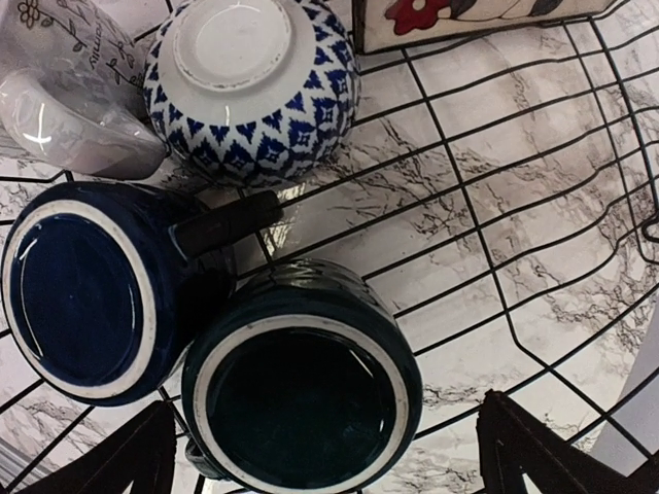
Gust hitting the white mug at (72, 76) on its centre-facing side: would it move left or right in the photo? Left.
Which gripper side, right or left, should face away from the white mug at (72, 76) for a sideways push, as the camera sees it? Right.
